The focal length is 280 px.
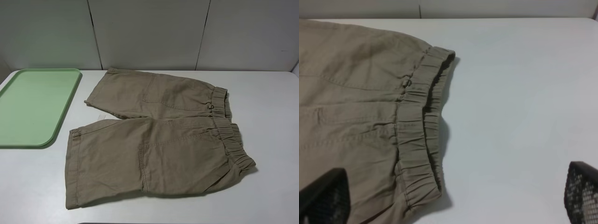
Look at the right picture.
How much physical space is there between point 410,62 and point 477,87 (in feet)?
0.508

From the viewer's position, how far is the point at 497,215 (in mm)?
381

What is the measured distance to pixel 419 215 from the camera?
1.251 ft

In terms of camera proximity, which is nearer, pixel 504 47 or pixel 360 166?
pixel 360 166

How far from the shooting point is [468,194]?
1.311 ft

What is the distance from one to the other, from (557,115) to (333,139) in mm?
372

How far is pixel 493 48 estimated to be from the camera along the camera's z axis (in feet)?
2.044

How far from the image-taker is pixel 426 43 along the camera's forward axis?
0.617 metres

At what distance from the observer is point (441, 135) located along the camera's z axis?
467mm

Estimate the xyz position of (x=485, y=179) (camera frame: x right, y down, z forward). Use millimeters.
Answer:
(53, 98, 415)

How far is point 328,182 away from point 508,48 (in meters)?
0.574

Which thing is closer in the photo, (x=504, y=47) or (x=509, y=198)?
(x=509, y=198)

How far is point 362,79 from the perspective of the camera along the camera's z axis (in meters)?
0.553

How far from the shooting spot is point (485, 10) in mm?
713

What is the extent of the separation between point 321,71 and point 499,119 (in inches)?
14.08

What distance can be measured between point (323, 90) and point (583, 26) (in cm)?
59.0

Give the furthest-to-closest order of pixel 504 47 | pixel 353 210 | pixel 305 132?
pixel 504 47
pixel 305 132
pixel 353 210

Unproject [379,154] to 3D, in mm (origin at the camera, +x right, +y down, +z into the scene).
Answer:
(-107, 64, 432)

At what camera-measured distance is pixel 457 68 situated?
0.579 m

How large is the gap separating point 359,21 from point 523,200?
559 mm

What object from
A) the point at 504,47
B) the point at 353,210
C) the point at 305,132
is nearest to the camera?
the point at 353,210

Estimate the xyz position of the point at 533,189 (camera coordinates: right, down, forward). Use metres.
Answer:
(0.119, 0.109, 0.405)

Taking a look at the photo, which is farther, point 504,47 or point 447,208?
point 504,47
